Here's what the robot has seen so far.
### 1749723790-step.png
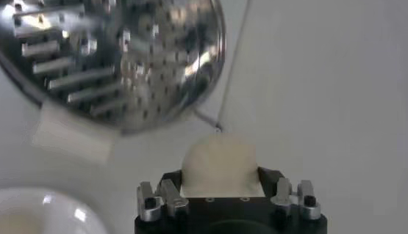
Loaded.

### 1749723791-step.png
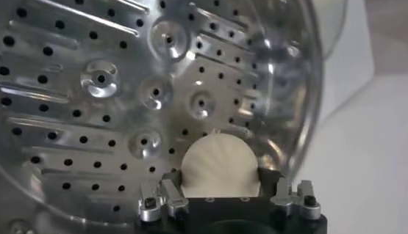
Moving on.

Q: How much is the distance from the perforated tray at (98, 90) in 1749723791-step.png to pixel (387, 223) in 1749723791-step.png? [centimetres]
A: I'd say 42.4 cm.
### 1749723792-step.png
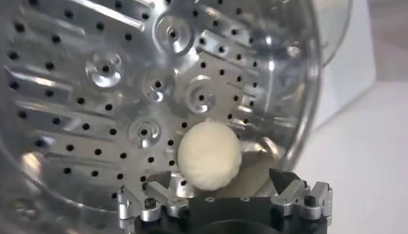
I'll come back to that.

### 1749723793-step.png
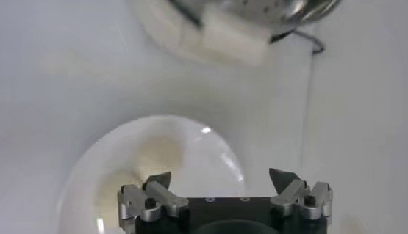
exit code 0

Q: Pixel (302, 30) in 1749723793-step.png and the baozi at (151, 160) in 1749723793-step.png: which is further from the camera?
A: Probably pixel (302, 30) in 1749723793-step.png.
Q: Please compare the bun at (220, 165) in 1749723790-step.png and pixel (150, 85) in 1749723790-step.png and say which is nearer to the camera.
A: The bun at (220, 165) in 1749723790-step.png is closer to the camera.
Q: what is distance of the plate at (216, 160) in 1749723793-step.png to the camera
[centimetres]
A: It's 44.5 cm away.
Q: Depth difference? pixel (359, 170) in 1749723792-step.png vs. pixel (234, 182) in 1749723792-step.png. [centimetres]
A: The gap is 15.3 cm.
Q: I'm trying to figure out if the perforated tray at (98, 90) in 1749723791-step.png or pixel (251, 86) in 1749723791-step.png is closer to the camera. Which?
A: The perforated tray at (98, 90) in 1749723791-step.png is closer.
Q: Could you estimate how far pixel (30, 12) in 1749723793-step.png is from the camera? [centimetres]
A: Looks like 35.7 cm.
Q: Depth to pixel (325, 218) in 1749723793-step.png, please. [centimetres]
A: 14.6 cm, roughly.
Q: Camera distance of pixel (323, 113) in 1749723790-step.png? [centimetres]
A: I'd estimate 41.3 cm.
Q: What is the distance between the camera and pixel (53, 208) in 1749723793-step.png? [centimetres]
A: Approximately 35.6 cm.
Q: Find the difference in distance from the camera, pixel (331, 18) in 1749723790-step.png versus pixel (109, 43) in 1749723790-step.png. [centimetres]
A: Pixel (331, 18) in 1749723790-step.png is farther by 10.8 cm.
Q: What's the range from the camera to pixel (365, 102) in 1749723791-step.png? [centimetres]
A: 56.7 cm from the camera.
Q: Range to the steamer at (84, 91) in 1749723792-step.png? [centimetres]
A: Maybe 22.3 cm.
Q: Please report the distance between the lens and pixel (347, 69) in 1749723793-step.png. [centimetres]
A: I'd say 48.8 cm.
